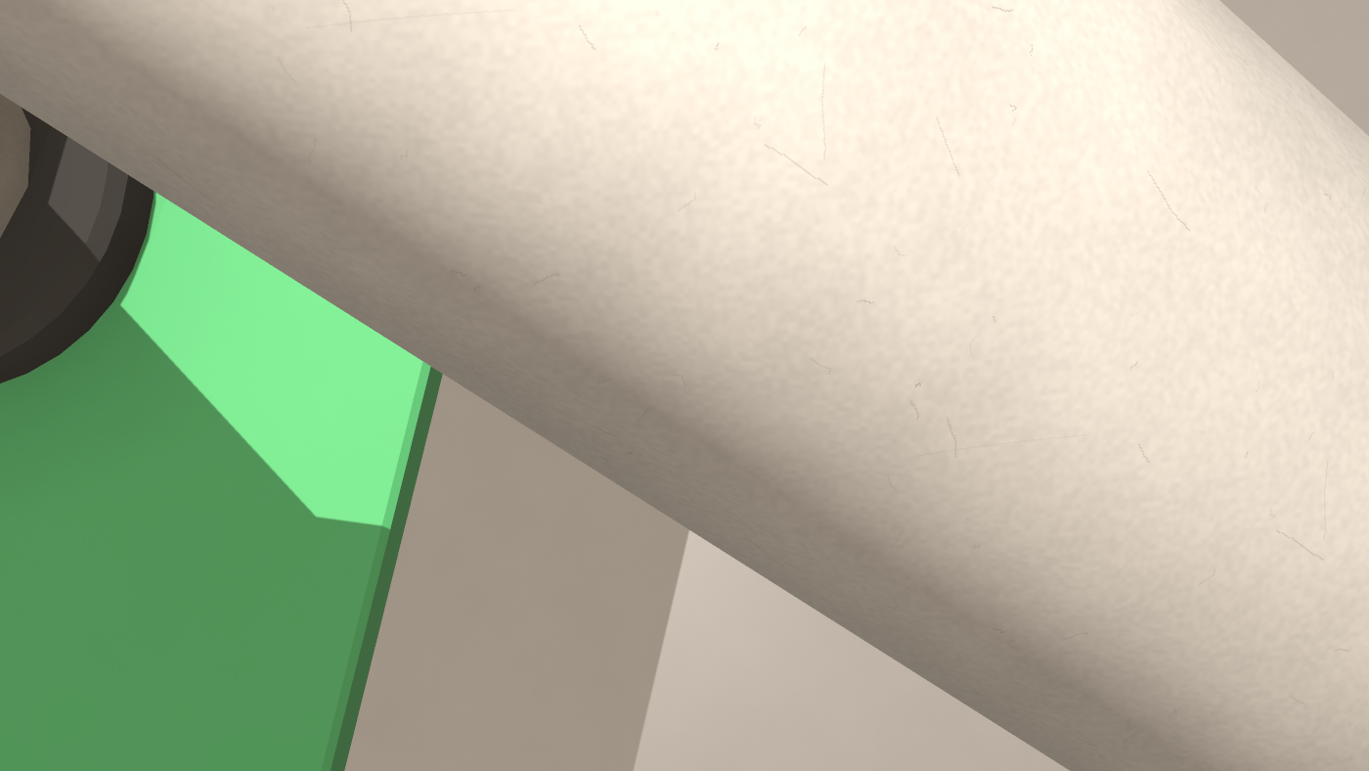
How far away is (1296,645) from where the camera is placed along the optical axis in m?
0.195

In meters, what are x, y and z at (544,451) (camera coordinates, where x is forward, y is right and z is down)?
(1.475, -0.087, 0.041)

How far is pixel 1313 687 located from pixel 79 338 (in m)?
0.445

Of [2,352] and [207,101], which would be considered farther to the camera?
[2,352]

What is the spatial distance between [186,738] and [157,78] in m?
0.451

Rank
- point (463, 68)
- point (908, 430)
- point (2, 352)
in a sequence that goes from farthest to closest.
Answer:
point (2, 352) → point (908, 430) → point (463, 68)

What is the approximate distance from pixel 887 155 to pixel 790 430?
0.077 feet

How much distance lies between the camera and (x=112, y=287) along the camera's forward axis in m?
0.587

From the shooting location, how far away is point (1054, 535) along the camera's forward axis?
184 millimetres

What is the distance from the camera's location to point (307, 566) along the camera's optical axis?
0.590 m

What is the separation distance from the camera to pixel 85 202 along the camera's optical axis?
56.6 cm

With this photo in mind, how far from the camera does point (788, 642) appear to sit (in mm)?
1461

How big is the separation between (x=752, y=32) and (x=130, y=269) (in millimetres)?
457

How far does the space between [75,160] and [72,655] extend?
122 millimetres

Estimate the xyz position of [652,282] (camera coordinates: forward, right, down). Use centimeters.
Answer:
(16.6, -0.2, -0.7)

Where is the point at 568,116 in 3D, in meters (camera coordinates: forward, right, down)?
(0.158, -0.008, -0.018)

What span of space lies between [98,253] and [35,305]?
1.9 cm

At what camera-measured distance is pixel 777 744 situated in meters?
1.453

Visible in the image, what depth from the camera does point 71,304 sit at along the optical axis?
0.569 metres

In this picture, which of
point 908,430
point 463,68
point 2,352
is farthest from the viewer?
point 2,352

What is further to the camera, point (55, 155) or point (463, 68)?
point (55, 155)

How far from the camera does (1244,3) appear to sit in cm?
150.9
